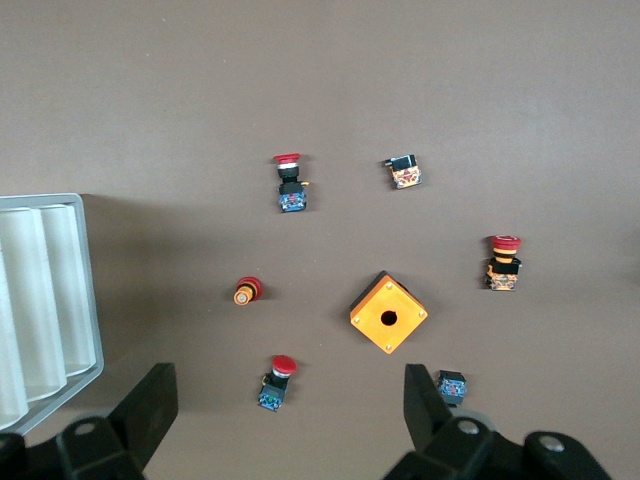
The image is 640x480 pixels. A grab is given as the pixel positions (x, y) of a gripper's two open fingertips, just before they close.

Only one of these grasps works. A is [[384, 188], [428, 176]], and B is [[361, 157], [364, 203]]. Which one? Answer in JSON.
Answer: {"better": "A", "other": "misses"}

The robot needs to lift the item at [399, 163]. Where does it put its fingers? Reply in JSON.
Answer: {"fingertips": [[383, 177], [422, 164]]}

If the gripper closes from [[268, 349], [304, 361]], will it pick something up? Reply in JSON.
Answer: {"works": false, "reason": "slips"}

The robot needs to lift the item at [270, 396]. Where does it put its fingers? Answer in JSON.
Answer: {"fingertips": [[259, 373], [294, 386]]}

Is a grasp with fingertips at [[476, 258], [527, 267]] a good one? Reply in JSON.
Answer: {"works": true}

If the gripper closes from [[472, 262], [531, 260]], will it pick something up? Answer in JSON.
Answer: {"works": true}

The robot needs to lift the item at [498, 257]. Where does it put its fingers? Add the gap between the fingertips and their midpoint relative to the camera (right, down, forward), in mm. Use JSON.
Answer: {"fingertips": [[481, 260], [523, 263]], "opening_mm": 59, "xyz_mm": [254, 25, 546]}

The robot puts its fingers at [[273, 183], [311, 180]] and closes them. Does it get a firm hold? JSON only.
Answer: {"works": true}

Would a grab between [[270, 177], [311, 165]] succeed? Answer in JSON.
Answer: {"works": true}

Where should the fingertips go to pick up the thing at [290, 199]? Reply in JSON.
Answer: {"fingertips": [[273, 184], [311, 180]]}

